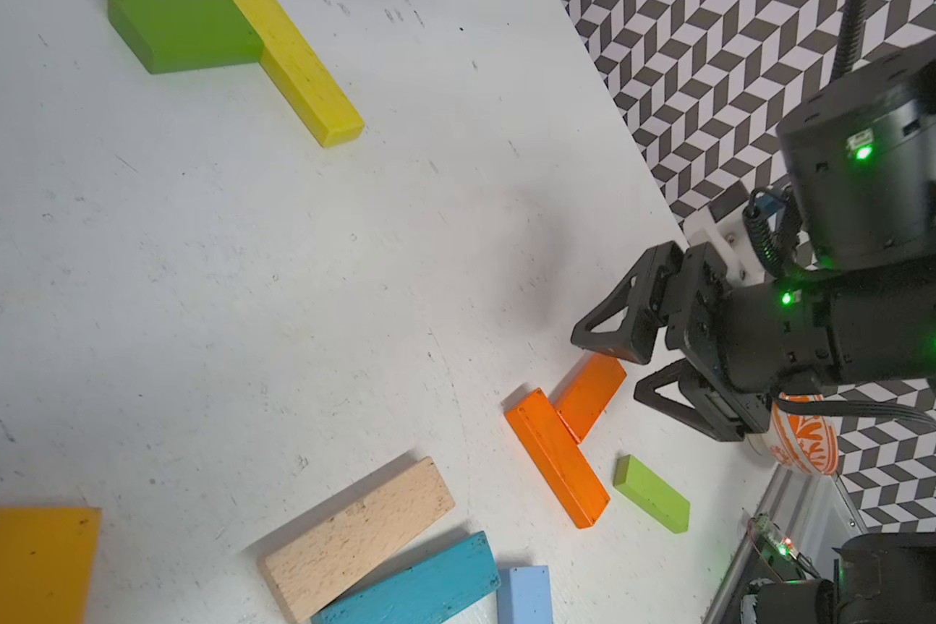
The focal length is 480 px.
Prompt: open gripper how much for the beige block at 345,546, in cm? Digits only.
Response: 3.0

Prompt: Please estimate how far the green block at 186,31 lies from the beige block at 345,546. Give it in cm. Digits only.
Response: 25.6

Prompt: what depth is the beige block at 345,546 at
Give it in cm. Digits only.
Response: 22.0

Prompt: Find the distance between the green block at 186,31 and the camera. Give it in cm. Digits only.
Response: 24.7

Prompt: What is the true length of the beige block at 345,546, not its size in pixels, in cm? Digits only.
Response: 9.1

